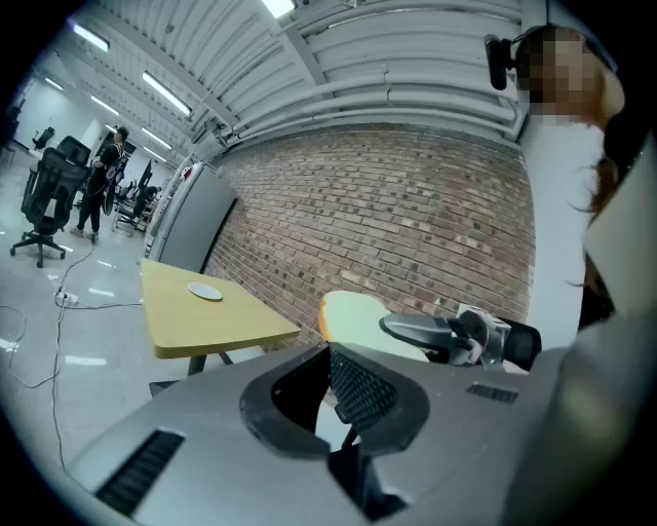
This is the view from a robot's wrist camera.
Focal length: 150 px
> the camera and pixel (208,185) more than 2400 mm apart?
no
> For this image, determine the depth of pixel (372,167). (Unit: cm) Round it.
106 cm
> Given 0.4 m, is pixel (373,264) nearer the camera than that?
no
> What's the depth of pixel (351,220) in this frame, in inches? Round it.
39 in
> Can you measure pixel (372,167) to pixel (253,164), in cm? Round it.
178 cm
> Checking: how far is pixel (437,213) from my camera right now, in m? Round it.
0.79 m
